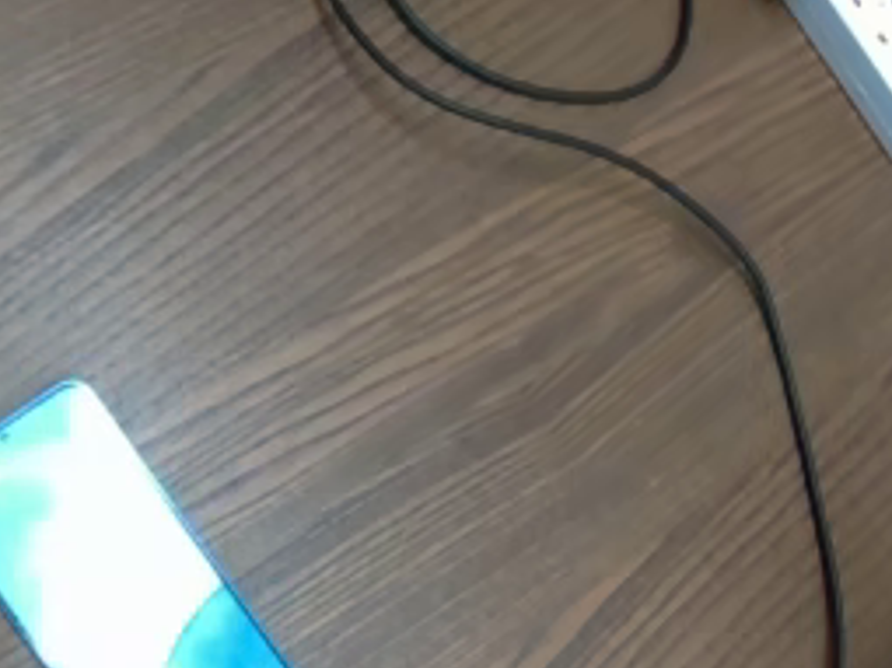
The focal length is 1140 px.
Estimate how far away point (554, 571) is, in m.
0.496
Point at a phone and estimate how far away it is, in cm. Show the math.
Pixel: (50, 498)
Opposite edges: (37, 651), (194, 539)
Apparent span = √((194 - 37)² + (651 - 539)²) = 193 px
Physical span ≈ 7.3 cm
Distance from the camera = focal length · physical span / apparent span = 1140 · 7.3 / 193 = 43.1 cm
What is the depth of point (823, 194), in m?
0.565
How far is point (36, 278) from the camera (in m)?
0.462
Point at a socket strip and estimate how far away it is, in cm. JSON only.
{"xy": [879, 26], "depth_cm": 55.8}
